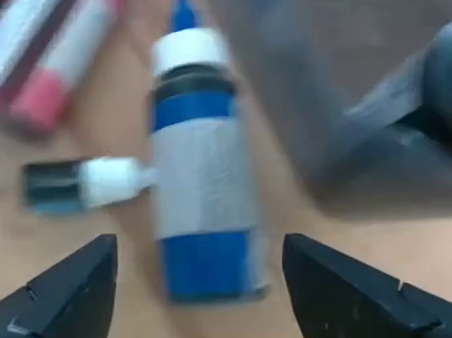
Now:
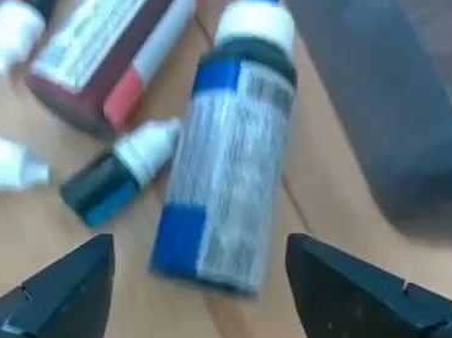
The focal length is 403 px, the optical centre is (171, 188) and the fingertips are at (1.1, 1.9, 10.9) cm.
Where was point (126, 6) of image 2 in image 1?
[40, 16]
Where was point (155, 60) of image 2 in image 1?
[80, 67]
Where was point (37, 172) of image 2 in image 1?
out of view
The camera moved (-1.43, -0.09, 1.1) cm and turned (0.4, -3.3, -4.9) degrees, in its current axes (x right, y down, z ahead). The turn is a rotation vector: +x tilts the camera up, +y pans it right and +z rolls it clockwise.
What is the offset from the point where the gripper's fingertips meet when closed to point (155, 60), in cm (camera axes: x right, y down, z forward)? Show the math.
Same point in image 1: (80, 67)
Lens distortion: small
Corrected for the turn = (80, 67) rotated by (-0.4, 3.3, 4.9) degrees = (115, 65)
Disparity in x = 115 − 155 = -40 px
Pixels from centre = 115 − 171 = -56 px
Depth = (focal length × move right − pixels from centre × move ahead) / disparity = (403 × (-1.43) − (-56) × 1.1) / (-40) = (-576.29 − (-61.6)) / (-40) = -514.69 / (-40) = 12.9 cm
Right of the camera = (x − centre x) × depth / focal length = (155 − 171) × 12.9 / 403 = -0.5 cm
Down from the camera = (y − centre y) × depth / focal length = (60 − 188) × 12.9 / 403 = -4.1 cm
Offset = (right, down, depth) − fingertips = (-0.5, -4.1, 12.9) − (1.1, 1.9, 10.9) = (-1.6, -6.0, 2.0) cm
Between the fingers? no
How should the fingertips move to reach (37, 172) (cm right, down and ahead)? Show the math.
Same point in image 1: out of view, so can't triangulate
Estimated depth ≈ 13.8 cm
Right of the camera = (x − centre x) × depth / focal length = (37 − 171) × 13.8 / 403 = -4.6 cm
Down from the camera = (y − centre y) × depth / focal length = (172 − 188) × 13.8 / 403 = -0.5 cm
Offset = (right, down, depth) − fingertips = (-4.6, -0.5, 13.8) − (1.1, 1.9, 10.9) = (-5.7, -2.4, 2.9) cm
Between the fingers? no
